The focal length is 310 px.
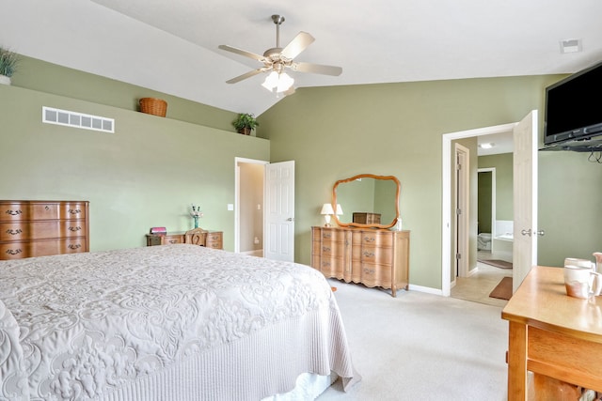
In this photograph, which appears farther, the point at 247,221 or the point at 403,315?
the point at 247,221

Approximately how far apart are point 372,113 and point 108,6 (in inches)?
140

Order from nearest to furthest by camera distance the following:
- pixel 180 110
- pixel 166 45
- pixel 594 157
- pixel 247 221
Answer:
pixel 594 157, pixel 166 45, pixel 180 110, pixel 247 221

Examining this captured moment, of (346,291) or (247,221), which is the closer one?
(346,291)

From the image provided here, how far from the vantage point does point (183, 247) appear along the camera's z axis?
2836 millimetres

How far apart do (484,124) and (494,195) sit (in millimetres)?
4602

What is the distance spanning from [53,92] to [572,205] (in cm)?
622

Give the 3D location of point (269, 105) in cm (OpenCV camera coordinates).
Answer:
(-63, -190, 620)

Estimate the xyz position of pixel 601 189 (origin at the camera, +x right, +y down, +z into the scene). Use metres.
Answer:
(2.97, -0.11, 3.06)

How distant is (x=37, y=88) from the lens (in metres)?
3.87

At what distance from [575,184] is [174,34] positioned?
4862mm

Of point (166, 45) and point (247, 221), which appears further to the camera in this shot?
point (247, 221)

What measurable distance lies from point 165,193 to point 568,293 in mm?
4730

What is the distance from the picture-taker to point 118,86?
4527 mm

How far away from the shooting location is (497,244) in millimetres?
7453

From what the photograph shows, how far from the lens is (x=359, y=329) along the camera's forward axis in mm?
2986

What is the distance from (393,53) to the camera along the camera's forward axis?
11.3 ft

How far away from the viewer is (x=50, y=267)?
1.93 metres

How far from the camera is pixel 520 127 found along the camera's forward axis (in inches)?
130

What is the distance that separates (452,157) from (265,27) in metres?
3.11

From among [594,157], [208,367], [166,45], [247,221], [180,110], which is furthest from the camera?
[247,221]

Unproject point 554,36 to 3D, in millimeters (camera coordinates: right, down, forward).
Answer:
(2109, -1369, 2576)

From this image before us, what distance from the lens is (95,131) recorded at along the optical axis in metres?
4.03
